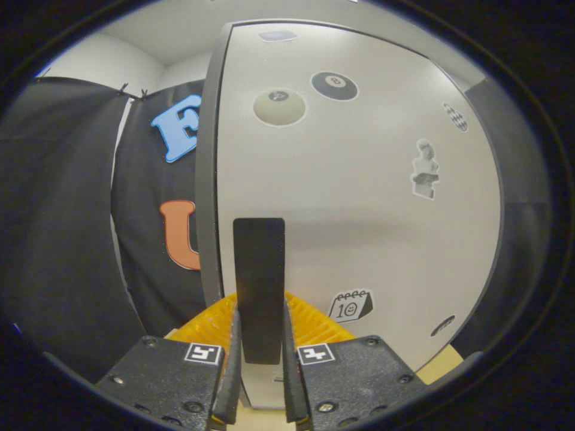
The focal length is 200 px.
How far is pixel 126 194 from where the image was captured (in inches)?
27.58

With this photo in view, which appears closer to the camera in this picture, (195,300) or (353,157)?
(353,157)

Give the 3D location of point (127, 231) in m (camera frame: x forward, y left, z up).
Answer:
(0.703, 0.757, -0.083)

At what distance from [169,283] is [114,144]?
0.869 metres

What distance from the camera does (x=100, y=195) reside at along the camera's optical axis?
605 mm

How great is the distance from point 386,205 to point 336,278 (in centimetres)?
8.2

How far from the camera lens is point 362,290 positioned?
154mm

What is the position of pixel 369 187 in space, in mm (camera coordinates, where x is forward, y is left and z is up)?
(152, -68, 27)

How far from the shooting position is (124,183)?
69.9cm

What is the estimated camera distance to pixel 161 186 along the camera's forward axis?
2.364 feet

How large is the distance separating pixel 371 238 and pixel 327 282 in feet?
0.179

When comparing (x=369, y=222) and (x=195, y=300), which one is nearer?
(x=369, y=222)

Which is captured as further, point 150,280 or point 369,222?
point 150,280

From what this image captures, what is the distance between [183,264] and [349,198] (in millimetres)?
774

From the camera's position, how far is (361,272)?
153 millimetres

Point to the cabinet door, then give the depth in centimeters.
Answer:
[350,209], 15.2 centimeters

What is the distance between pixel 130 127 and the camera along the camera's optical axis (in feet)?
2.298

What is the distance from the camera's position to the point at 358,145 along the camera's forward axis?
0.498ft
